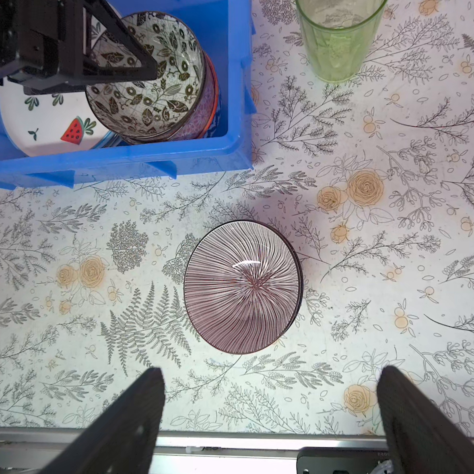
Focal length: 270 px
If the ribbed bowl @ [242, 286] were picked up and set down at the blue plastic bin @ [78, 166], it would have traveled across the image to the left.
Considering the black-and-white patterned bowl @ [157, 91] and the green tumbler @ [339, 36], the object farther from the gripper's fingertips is the black-and-white patterned bowl.
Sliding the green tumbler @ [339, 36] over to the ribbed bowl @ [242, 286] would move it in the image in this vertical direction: down.
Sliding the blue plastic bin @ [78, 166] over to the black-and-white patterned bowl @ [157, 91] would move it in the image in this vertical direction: up.
